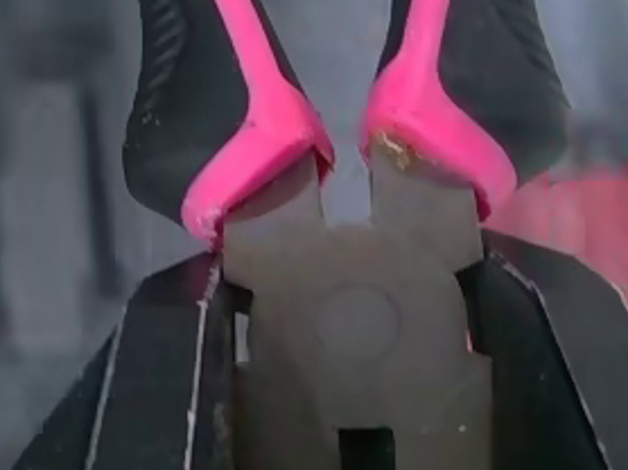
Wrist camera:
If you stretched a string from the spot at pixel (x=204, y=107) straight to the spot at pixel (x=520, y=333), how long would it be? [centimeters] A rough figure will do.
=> 4
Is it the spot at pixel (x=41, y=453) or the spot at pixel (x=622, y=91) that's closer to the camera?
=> spot at pixel (x=41, y=453)
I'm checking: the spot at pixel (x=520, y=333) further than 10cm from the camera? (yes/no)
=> No.
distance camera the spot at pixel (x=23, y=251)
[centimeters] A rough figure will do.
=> 21
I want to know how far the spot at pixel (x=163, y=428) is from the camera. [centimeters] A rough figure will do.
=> 6
